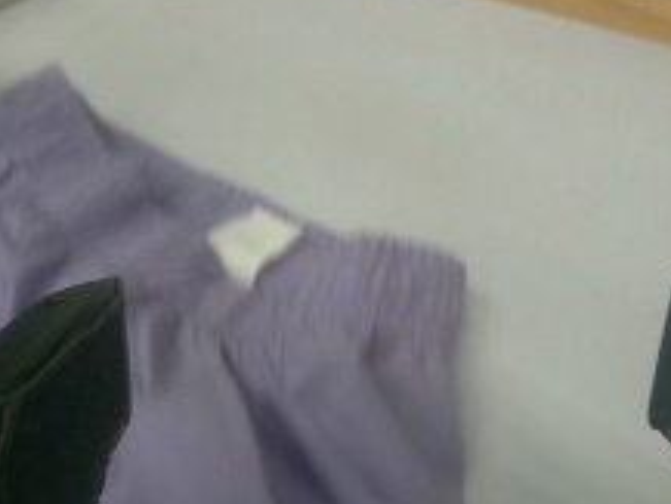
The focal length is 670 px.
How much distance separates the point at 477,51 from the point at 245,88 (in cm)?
12.3

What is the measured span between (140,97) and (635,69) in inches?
9.87

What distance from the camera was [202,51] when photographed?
386mm

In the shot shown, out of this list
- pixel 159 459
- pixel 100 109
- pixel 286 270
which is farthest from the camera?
pixel 100 109

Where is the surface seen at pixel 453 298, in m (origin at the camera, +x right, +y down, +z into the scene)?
(0.042, 0.017, 0.244)

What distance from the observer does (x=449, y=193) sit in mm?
284

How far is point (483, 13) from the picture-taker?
0.386 m

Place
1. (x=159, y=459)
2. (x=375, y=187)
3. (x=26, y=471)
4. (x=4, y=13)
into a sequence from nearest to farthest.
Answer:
(x=26, y=471) < (x=159, y=459) < (x=375, y=187) < (x=4, y=13)

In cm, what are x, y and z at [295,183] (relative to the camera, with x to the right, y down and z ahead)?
(-1.8, -3.0, 29.7)

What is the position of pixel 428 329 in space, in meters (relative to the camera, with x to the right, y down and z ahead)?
(0.032, 0.027, 0.235)

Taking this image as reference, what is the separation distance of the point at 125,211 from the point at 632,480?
0.702ft

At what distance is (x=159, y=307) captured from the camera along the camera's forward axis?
0.251 metres

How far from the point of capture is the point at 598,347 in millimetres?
225

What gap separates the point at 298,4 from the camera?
41.5 centimetres

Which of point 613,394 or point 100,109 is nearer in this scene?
point 613,394

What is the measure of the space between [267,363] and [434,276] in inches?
2.76

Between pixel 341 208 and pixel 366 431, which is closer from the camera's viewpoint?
pixel 366 431

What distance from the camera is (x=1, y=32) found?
42.4 centimetres

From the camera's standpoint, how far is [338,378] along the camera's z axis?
225 millimetres

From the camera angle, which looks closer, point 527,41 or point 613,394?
point 613,394

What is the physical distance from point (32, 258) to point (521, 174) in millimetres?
201

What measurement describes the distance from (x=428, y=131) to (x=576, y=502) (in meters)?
0.181

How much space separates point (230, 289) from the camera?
25.7 cm
